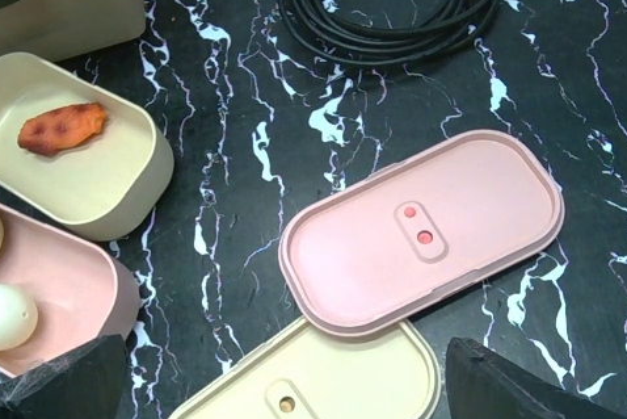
Move the pink lid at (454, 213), not the camera: which way, horizontally, gets it centred in the image?
=> left
Advancing 100 millimeters: do the gripper fingertips stop short of the pink lid? Reply YES or NO.
=> YES.
